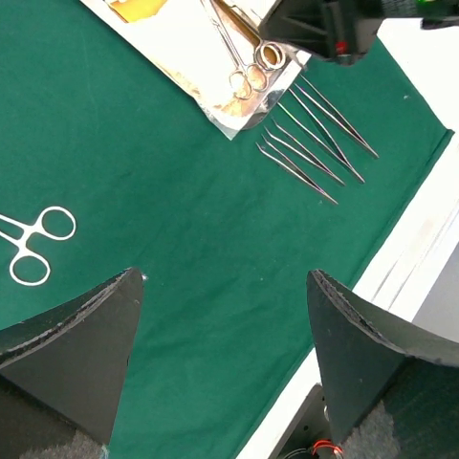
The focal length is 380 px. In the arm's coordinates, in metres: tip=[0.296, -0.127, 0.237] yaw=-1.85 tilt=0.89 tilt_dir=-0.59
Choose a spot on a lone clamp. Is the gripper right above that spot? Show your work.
Lone clamp: at (24, 235)
Spot straight below the gripper: (152, 238)
Error right in the picture ~ -0.107 m
Error up in the picture ~ 0.004 m
Picture right, in the arm's axes = (cos(yaw), sin(yaw)) = (cos(-1.85), sin(-1.85)) = (-0.276, -0.961)
Picture up, in the arm's axes = (-sin(yaw), cos(yaw)) = (0.961, -0.276)
Move = error right * picture right + error up * picture up = -0.107 * (-0.276, -0.961) + 0.004 * (0.961, -0.276) = (0.033, 0.102) m
Target = tip + move = (0.296, -0.127) + (0.033, 0.102) = (0.329, -0.025) m
Length of the move = sqrt(0.033**2 + 0.102**2) = 0.107 m
Lined up (within 0.02 m)? 0.107 >= 0.02, so no
